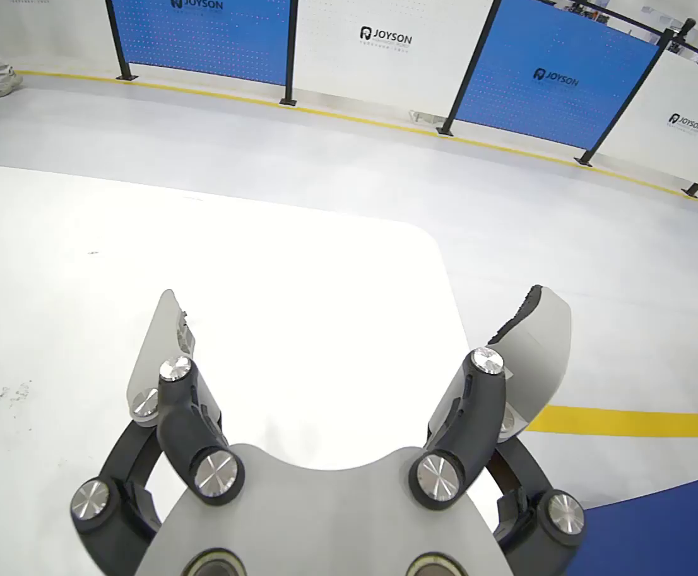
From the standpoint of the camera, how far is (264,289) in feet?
1.09

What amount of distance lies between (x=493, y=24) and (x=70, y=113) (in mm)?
2970

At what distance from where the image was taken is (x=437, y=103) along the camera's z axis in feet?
7.79

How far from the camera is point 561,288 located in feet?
5.01

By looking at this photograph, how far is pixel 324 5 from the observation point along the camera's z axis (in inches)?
75.81

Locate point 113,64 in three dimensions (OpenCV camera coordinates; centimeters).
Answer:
(-196.7, -184.7, 227.1)

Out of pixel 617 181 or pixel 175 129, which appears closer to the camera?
pixel 175 129

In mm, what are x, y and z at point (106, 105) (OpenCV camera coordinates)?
(-1712, -1271, 1954)

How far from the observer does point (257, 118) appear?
216.2 cm

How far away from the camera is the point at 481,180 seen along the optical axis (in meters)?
2.12

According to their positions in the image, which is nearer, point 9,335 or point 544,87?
point 9,335

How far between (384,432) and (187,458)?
0.22 meters

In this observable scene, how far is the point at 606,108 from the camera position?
2337mm

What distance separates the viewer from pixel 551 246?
1750 millimetres

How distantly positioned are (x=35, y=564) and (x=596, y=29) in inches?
131.77

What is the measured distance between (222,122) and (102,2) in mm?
1368
